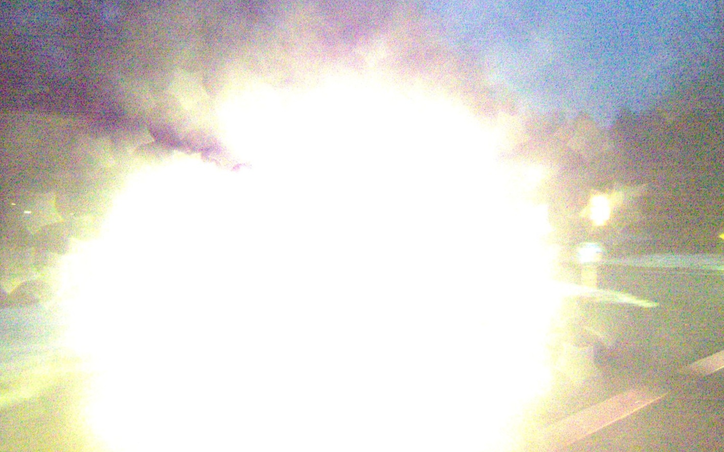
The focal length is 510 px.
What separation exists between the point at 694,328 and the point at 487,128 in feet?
109

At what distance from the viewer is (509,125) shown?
47.4m

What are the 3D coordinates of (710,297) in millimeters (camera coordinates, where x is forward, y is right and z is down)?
(12134, 7994, 1574)

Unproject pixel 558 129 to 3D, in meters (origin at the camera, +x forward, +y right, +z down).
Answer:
(60.71, 22.80, -10.79)

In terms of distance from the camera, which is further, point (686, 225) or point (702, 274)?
point (686, 225)

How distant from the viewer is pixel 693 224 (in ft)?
96.7

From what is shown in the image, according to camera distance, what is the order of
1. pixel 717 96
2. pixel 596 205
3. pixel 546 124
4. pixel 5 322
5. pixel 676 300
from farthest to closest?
pixel 546 124 → pixel 717 96 → pixel 596 205 → pixel 676 300 → pixel 5 322

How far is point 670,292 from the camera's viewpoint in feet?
44.3

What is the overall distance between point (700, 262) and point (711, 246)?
805cm

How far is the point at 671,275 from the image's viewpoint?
19166 mm

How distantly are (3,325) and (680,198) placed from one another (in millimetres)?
33663

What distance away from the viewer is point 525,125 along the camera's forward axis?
55108 mm

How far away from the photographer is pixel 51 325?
22.9ft

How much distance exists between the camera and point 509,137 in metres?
50.2

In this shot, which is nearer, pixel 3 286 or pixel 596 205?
pixel 3 286

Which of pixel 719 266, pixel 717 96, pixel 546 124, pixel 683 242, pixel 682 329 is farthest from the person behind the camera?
pixel 546 124

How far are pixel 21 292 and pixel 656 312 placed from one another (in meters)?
14.5

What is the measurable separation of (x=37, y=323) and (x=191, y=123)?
14149 mm

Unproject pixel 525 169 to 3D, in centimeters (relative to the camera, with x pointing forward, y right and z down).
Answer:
(5304, 1662, -559)

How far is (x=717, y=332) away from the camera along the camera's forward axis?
779cm

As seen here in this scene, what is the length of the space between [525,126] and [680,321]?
4937 centimetres

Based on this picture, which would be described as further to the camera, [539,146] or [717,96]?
[539,146]

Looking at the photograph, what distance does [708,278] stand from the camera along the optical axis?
58.0ft
